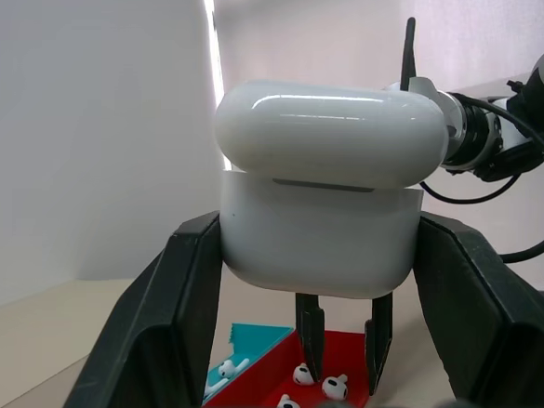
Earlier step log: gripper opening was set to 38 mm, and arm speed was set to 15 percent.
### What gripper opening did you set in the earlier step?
I set the gripper opening to 38 mm.

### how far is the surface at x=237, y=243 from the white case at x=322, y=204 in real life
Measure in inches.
roughly 0.9 inches

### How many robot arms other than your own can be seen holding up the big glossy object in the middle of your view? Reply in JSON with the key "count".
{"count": 1}

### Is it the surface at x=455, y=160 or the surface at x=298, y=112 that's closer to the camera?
The nearer one is the surface at x=298, y=112.

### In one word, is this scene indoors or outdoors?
Indoors

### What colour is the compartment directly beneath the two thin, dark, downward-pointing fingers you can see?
The compartment is red.

